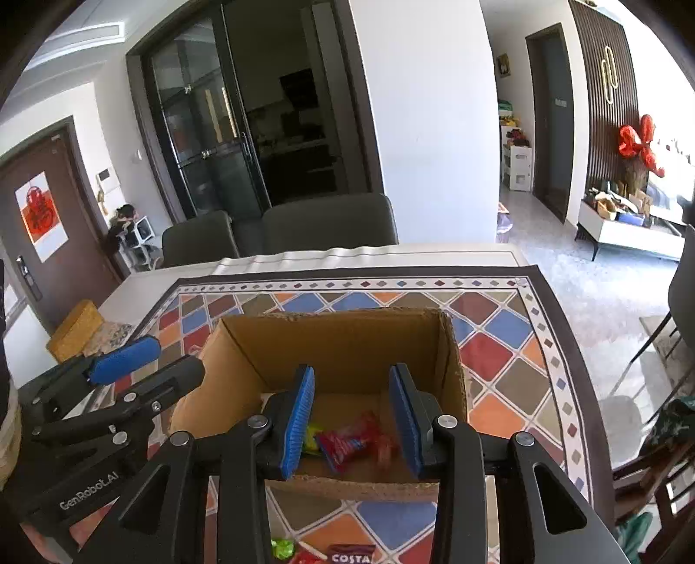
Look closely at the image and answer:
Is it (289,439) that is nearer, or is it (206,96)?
(289,439)

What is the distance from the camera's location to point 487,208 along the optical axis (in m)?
1.20

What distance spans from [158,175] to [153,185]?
11.0 centimetres

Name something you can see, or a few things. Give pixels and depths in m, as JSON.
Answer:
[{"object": "counter", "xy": [143, 277], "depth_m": 0.822}, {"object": "white pillar", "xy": [429, 129], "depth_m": 1.014}]

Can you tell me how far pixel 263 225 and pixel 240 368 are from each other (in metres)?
0.52

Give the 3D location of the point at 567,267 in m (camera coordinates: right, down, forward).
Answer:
(1.615, -0.233, 1.510)

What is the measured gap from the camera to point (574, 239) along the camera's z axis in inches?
69.17

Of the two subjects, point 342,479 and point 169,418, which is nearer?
point 342,479

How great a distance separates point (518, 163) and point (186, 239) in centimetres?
345.9

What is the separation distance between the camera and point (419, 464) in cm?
6.4

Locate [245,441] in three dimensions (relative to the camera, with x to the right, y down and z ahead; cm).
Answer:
(-3.1, 4.1, 6.5)

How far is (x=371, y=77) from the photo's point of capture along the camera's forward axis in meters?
0.89

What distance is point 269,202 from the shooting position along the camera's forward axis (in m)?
1.54

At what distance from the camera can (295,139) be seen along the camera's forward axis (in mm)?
3004

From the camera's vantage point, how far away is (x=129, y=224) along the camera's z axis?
1496mm

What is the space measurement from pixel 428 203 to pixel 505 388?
115.0 cm

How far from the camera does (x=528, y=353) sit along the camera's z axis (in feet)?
1.07

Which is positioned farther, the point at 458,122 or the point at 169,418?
the point at 458,122
